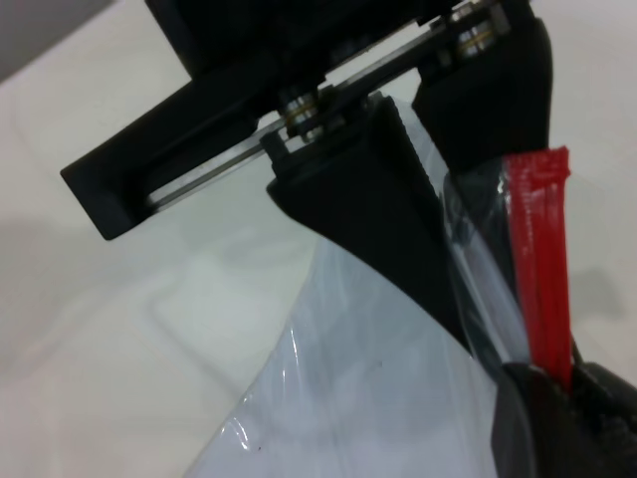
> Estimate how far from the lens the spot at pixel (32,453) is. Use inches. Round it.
13 in
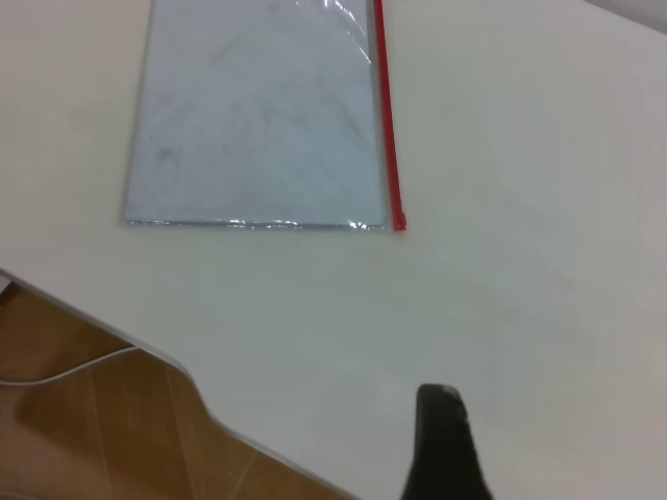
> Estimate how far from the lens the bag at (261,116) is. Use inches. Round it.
23 in
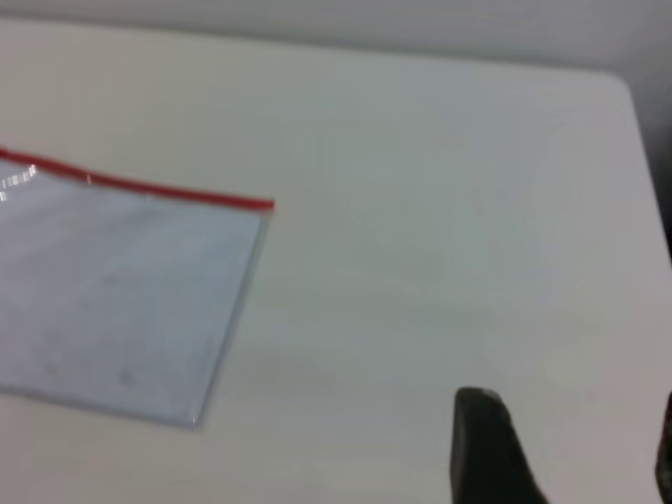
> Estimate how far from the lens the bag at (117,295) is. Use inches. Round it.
22 in
